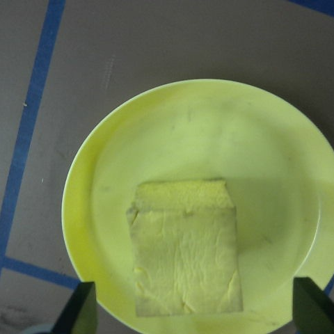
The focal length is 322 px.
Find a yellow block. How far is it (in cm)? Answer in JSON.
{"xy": [187, 250], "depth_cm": 16.6}
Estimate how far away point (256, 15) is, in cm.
19.8
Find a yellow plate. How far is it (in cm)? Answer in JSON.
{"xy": [278, 153], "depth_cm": 21.1}
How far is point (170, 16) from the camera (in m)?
0.200
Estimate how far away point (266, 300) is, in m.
0.231
